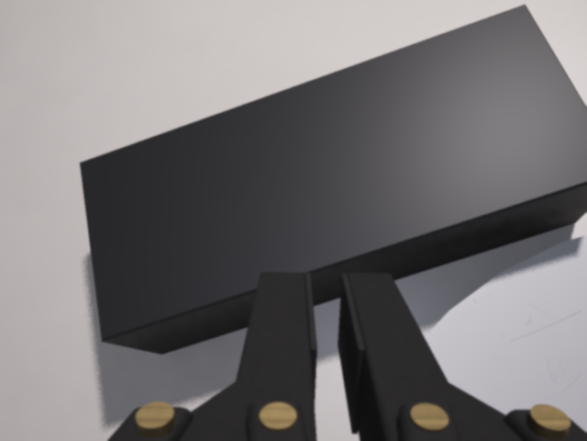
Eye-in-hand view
### How much more must the gripper move forward for its fingers to be level with the box at (337, 182)? Tell me briefly.
0.059 m more.

### How much more must the gripper move forward for its fingers to be level with point (127, 67)? Tell me briefly.
0.169 m more.

### How much more must the gripper move forward for its fingers to be level with point (406, 249)? Tell me briefly.
0.048 m more.

### How much more must the gripper move forward for its fingers to be level with point (576, 400)? Tell me briefly.
0.034 m more.

